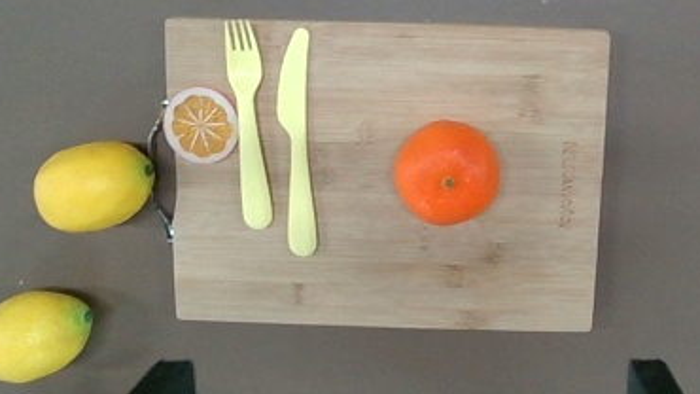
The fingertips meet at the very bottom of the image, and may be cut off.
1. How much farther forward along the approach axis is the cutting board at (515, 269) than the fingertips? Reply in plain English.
Measured along the approach axis, the fingertips are short of the cutting board at (515, 269) by 39.8 cm.
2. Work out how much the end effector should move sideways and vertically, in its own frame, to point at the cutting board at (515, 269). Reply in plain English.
The in-plane displacement from the gripper axis to the cutting board at (515, 269) amounts to 5.3 cm right and 10.6 cm down.
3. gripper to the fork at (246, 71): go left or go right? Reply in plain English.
With respect to the fingers, the fork at (246, 71) is located on the left.
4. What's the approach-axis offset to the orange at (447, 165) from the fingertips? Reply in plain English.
The orange at (447, 165) lies ahead of the gripper tips, along the gripper axis, by 33.3 cm.
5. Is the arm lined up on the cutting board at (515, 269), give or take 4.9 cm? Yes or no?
No
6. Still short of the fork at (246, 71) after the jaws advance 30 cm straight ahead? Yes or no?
Yes
